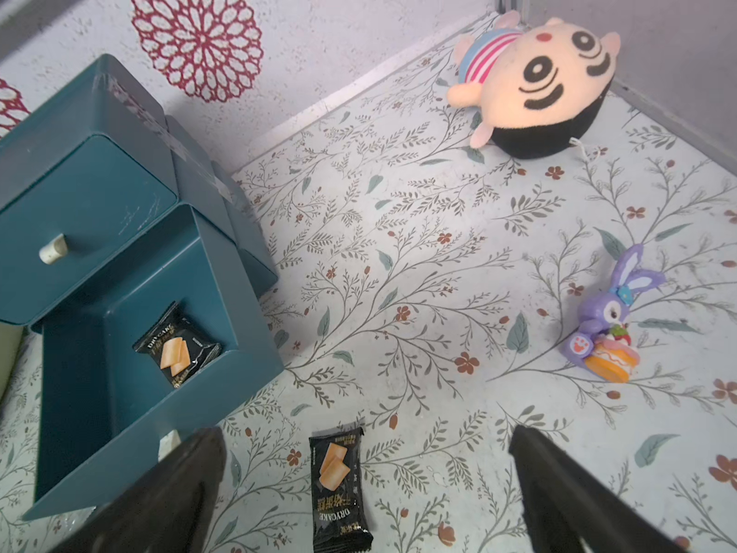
**How much left-right adjustment before the fingers are lined up with the drawer at [98, 198]?**
8.5 inches left

**how do i move the hand so it points straight at the black cookie packet at [341, 534], left/right and up/down**
0.8 inches left, 7.5 inches down

**What's the forward offset of the black cookie packet at [341, 534] from the fingertips along the tool axis?**
2.6 inches

**Where along the depth axis is the drawer at [98, 198], counting from the camera?**
9.7 inches

**Tell me whether the drawer at [98, 198] is above or below the gripper axis in the wrist view, and how far.**
1.0 inches up

